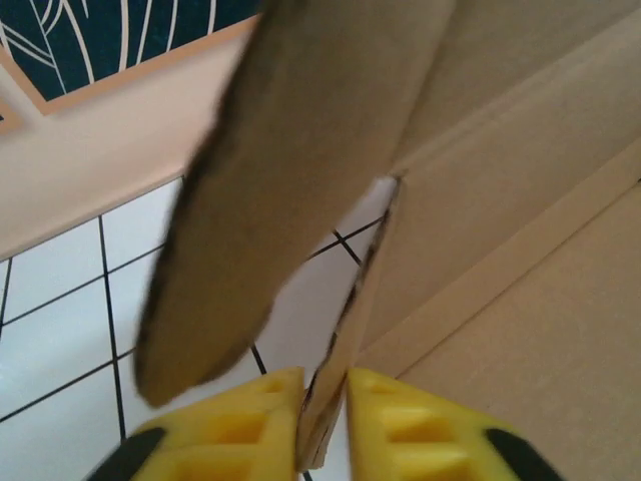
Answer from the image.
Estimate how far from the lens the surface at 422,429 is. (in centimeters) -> Approximately 7.3 centimetres.
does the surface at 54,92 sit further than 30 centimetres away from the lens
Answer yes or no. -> yes
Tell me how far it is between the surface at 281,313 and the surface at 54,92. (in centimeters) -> About 31.7 centimetres, straight-line.
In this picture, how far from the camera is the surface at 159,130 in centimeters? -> Close to 44.4 centimetres.
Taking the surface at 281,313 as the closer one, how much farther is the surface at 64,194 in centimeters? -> Roughly 14.5 centimetres.
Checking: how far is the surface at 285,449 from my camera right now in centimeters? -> Looks like 6.0 centimetres.
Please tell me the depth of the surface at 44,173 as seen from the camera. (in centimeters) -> Its depth is about 41.9 centimetres.
